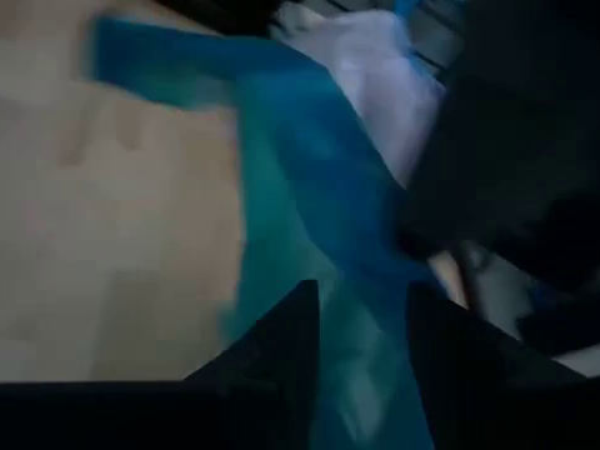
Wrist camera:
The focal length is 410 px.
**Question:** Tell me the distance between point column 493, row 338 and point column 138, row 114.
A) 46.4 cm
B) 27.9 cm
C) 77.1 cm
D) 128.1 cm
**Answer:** A

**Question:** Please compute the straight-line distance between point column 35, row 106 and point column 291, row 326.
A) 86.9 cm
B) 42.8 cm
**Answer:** B

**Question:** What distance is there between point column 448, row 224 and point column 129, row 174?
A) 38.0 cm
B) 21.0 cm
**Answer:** A

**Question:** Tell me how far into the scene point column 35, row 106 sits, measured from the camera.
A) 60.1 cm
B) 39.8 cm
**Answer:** B

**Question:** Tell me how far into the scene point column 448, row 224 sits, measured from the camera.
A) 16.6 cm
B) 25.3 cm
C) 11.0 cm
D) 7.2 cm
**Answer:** C

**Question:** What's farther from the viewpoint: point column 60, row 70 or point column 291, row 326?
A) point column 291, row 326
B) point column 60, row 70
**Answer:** B

